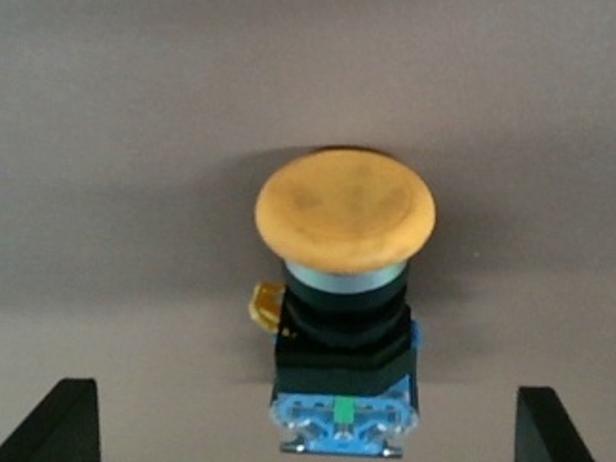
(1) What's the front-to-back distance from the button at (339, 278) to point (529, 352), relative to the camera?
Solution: I'd say 2.0 in.
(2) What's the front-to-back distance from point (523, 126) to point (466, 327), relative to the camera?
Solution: I'd say 1.6 in.
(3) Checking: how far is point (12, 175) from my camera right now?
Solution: 7.4 in.
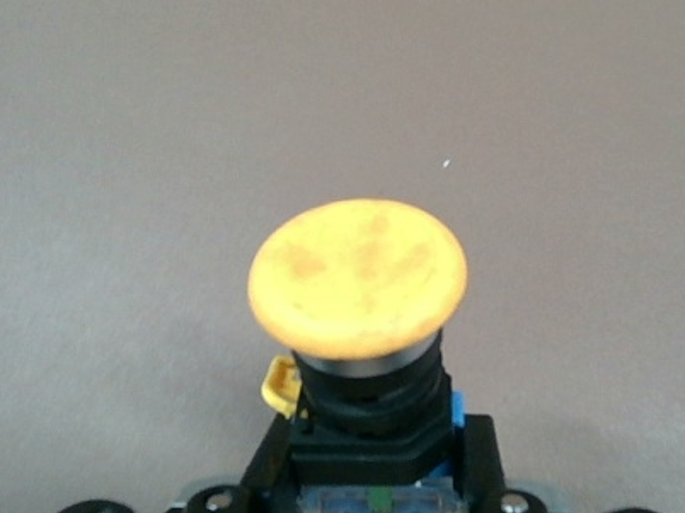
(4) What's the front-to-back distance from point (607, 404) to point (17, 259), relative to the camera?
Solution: I'd say 2.5 in.
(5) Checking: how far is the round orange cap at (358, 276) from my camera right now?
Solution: 4.6 in.
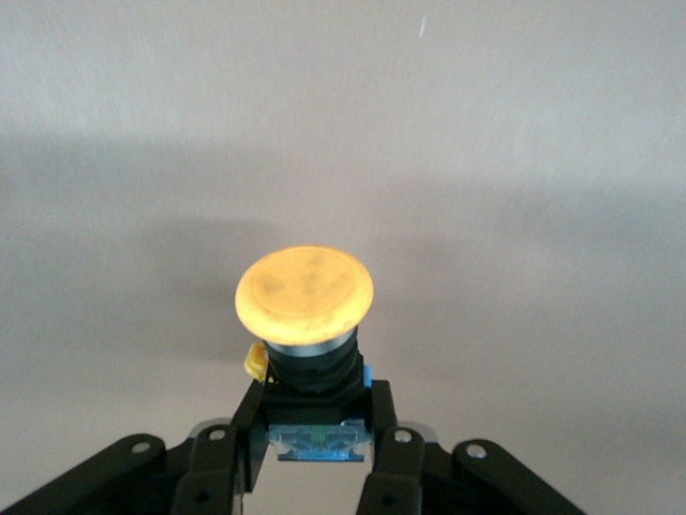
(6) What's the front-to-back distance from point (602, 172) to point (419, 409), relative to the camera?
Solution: I'd say 1.3 in.
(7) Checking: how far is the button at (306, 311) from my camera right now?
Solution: 4.4 in.
